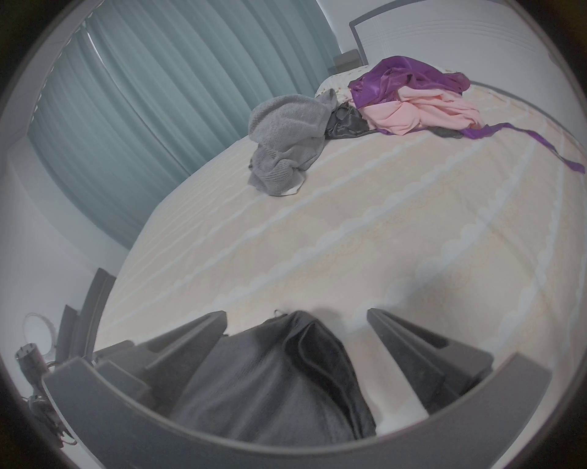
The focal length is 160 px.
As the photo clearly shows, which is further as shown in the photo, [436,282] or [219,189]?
[219,189]

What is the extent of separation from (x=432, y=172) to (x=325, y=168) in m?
0.15

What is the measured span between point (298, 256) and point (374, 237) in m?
0.08

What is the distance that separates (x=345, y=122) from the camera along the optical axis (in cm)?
27.7

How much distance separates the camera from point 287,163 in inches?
8.26

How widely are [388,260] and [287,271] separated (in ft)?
0.30

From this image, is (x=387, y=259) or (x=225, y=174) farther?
(x=225, y=174)

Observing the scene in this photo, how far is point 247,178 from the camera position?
0.36m

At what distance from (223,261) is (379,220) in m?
0.20

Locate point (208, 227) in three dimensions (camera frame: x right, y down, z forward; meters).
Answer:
(-0.168, -0.014, 0.293)

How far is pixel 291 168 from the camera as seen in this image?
0.717 feet

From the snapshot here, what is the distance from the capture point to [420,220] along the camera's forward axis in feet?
0.40

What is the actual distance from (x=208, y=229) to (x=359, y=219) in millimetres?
272

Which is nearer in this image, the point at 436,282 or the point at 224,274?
the point at 436,282

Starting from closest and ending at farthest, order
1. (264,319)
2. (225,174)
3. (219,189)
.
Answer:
(264,319) → (219,189) → (225,174)

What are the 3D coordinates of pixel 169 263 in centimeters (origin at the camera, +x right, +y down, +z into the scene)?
(-27.6, 6.3, 29.4)

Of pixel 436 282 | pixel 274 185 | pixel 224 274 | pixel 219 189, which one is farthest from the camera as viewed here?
pixel 219 189

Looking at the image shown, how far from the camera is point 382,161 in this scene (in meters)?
0.19

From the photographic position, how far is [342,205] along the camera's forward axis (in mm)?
175

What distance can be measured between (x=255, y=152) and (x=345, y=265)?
8.77 inches

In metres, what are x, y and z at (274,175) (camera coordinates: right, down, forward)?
(-0.026, -0.082, 0.210)

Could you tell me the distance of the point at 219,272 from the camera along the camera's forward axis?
199 mm

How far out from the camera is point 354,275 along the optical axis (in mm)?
123
